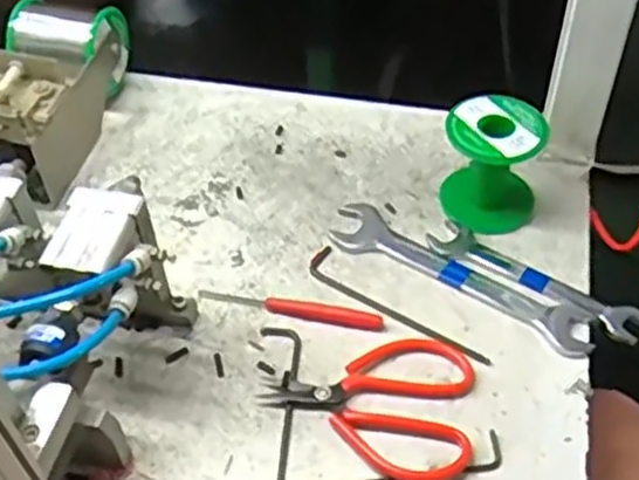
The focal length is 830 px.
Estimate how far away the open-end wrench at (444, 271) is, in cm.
56.8
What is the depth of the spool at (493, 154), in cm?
59.1
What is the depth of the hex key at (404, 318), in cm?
54.9
